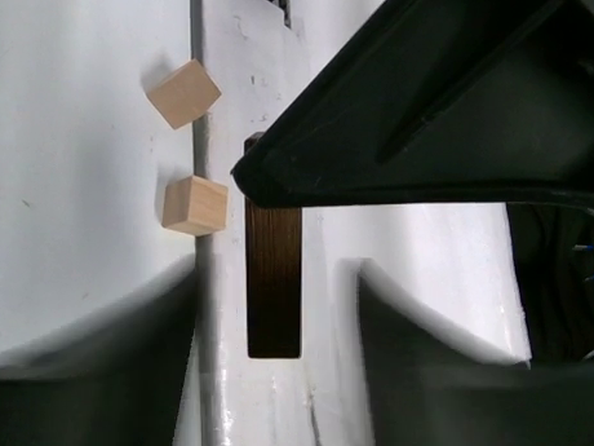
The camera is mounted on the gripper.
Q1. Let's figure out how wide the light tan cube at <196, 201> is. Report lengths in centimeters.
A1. I'd say 4.1 centimeters.

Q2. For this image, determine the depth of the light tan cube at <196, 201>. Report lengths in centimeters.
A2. 31.7 centimeters, roughly.

